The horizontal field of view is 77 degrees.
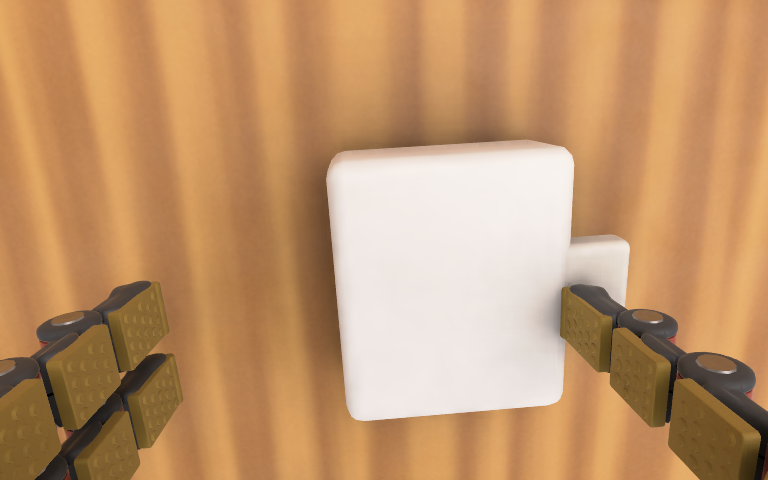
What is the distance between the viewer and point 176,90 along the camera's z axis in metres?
0.176

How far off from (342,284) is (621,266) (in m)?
0.094

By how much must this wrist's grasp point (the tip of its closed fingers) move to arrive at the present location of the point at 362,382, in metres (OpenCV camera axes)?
(-0.002, 0.020, 0.002)

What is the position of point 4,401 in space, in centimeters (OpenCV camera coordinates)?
(-7.3, 3.1, 9.4)

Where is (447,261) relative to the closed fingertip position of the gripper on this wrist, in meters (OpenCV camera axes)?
(0.026, -0.022, -0.008)

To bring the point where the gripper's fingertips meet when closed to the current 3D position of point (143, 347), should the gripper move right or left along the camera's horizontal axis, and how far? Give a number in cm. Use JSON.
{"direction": "left", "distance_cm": 6.6}

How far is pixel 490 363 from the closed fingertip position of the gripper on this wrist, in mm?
45

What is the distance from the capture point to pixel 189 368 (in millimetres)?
206

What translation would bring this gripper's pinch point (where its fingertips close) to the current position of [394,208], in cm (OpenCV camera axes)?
(0.8, -3.9, -1.4)

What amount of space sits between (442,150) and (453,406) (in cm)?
9.0

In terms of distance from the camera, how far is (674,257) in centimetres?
20.4

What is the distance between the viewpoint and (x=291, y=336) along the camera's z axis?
0.672ft

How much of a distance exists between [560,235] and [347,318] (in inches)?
2.96

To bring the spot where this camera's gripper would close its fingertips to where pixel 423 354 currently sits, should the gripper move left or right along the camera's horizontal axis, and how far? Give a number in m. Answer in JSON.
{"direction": "right", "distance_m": 0.019}

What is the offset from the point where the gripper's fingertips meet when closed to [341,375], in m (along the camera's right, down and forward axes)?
(-0.013, 0.030, 0.045)

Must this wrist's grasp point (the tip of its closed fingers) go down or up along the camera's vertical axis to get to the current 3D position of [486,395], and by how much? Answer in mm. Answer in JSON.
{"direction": "down", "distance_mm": 26}

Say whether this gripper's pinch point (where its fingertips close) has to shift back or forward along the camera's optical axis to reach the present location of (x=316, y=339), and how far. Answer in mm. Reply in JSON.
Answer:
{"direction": "forward", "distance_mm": 39}

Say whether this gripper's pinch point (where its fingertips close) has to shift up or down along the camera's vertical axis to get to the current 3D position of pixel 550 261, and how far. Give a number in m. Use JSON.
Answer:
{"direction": "up", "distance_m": 0.022}

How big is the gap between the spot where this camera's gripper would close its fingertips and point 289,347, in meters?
0.055

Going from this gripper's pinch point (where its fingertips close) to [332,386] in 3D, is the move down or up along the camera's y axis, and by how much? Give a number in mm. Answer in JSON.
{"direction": "down", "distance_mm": 35}
